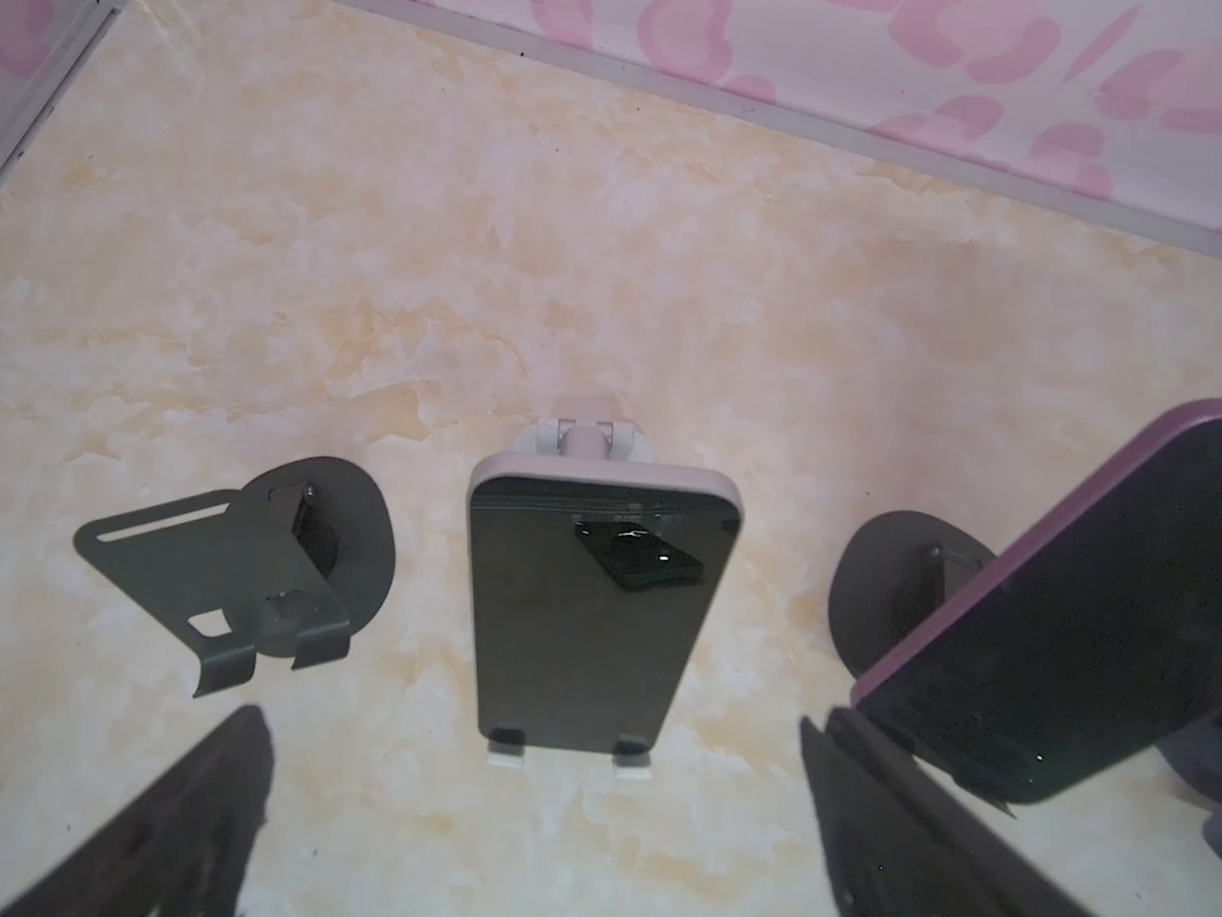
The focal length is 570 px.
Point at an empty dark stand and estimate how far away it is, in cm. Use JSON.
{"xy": [248, 586], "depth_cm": 19.8}
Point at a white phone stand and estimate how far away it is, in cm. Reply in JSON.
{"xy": [584, 435], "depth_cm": 25.1}
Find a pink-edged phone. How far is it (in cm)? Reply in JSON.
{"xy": [597, 612], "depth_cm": 17.0}
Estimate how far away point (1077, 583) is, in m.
0.16
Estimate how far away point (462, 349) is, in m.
0.29
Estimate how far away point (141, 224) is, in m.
0.32
